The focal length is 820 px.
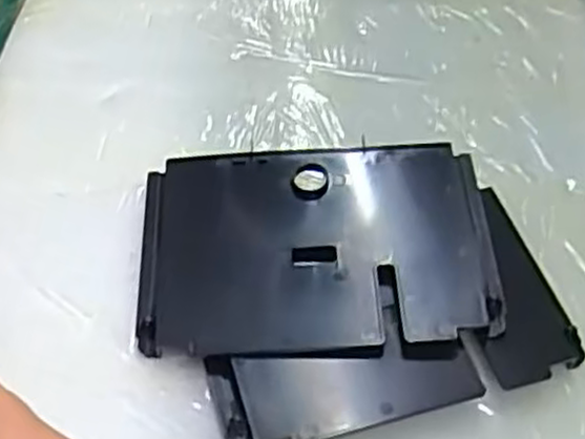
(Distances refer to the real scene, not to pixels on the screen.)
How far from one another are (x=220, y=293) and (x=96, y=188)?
0.118 metres

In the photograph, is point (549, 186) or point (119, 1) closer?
point (549, 186)

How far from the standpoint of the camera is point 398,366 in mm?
404

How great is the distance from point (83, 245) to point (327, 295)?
0.464ft

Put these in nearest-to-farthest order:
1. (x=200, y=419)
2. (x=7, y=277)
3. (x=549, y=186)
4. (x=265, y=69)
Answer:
(x=200, y=419)
(x=7, y=277)
(x=549, y=186)
(x=265, y=69)

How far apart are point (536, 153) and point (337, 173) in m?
0.131

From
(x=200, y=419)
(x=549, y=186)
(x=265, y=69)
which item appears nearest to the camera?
(x=200, y=419)

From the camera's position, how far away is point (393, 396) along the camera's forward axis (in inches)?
15.34

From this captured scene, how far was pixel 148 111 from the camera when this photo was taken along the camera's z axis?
51.2 cm

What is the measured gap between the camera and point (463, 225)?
432mm

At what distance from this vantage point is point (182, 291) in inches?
16.50

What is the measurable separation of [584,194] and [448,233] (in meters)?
0.103

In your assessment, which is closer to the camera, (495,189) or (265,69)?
(495,189)

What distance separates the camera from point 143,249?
0.443 m

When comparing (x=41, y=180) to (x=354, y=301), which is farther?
(x=41, y=180)

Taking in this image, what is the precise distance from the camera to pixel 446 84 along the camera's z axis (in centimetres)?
53.4

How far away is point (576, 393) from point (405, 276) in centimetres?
10.0

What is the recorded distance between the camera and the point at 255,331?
0.401m

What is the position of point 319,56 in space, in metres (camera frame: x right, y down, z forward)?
(0.019, -0.111, 0.559)

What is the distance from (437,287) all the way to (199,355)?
124mm

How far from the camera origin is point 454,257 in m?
0.423

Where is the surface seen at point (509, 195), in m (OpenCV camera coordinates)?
(0.127, -0.014, 0.480)

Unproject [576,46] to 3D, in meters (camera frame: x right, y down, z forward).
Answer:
(0.189, -0.115, 0.550)
